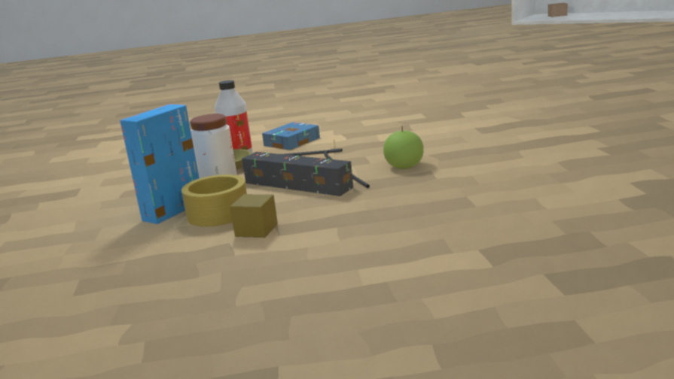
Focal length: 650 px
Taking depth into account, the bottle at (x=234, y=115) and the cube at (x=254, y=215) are forty centimetres apart.
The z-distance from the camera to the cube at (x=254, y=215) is eighty-nine centimetres.
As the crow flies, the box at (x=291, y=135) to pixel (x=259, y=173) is twenty-one centimetres.
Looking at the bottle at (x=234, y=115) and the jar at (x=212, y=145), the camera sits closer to the jar.
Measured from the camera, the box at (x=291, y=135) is one hundred twenty-eight centimetres away.
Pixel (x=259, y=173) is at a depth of one hundred nine centimetres.
